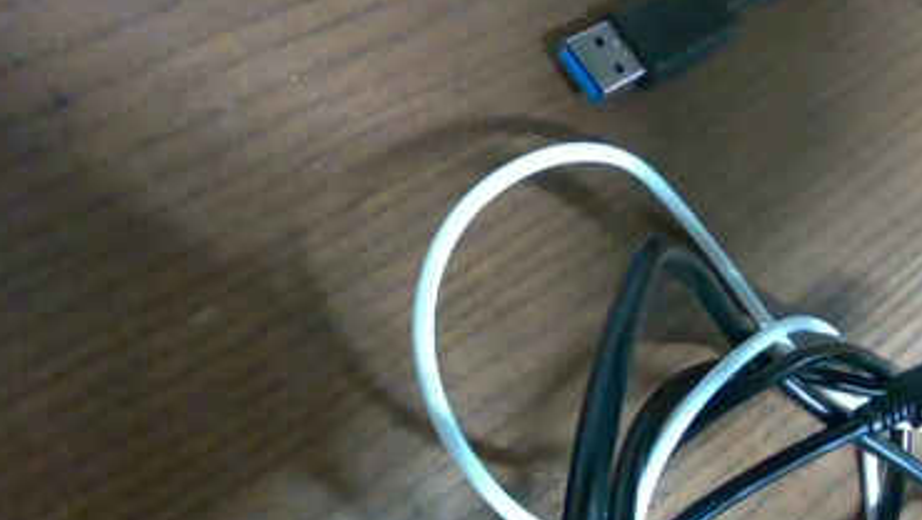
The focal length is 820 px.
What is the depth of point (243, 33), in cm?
12.8
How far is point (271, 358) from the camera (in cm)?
12.7
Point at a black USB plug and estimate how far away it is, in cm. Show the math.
Position in the image: (670, 28)
Edges: (630, 5), (666, 77)
Size in the image = sqrt((666 - 630)^2 + (77 - 5)^2) = 80 px
True size ≈ 1.6 cm
Distance from the camera = focal length * true size / size in the image = 820 * 1.6 / 80 = 16.4 cm
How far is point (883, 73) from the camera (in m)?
0.197
